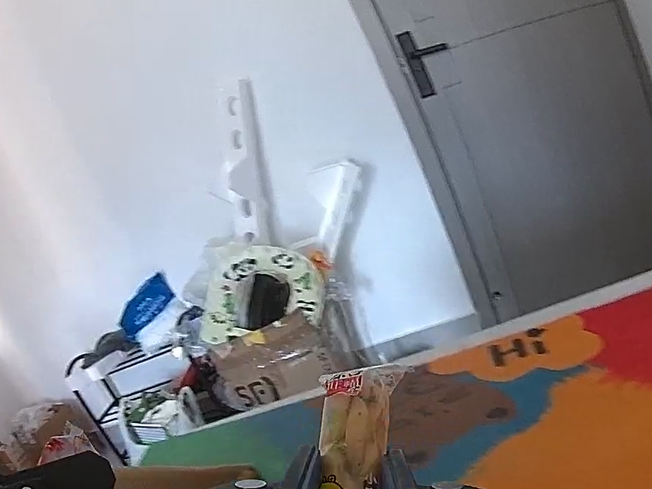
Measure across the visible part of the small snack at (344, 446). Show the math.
Real size ≈ 1.7 cm
Endpoints: (318, 445), (386, 448)
Size in the image = sqrt((386 - 318)^2 + (448 - 445)^2) = 68 px
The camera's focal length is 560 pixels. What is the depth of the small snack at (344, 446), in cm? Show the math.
Depth = focal length * real size / size in the image = 560 * 1.7 / 68 = 14.0 cm
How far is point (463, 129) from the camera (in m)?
1.75
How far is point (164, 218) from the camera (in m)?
1.98
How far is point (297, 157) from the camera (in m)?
1.83
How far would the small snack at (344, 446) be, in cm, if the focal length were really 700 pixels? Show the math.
Depth = focal length * real size / size in the image = 700 * 1.7 / 68 = 17.5 cm
